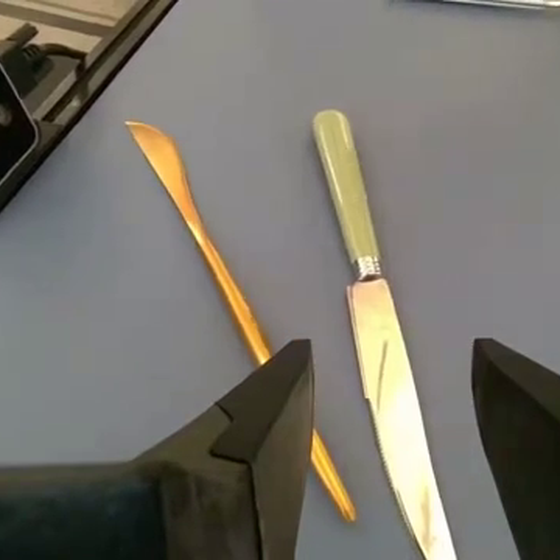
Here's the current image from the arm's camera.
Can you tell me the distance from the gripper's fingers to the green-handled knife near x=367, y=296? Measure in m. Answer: The straight-line distance between the gripper tips and the green-handled knife near x=367, y=296 is 0.110 metres.
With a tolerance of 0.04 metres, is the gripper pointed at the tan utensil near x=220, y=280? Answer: nope
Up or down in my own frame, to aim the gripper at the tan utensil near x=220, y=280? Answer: In the gripper's frame, pointing straight at the tan utensil near x=220, y=280 requires the gripper to move down.
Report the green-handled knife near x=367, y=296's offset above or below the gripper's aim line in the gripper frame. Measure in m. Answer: The up/down move of the end effector in its own frame that lines it up with the green-handled knife near x=367, y=296 is 0.028 metres down.
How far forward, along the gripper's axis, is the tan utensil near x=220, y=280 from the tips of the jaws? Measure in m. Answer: The axial distance from the jaws to the tan utensil near x=220, y=280 is 0.105 metres.
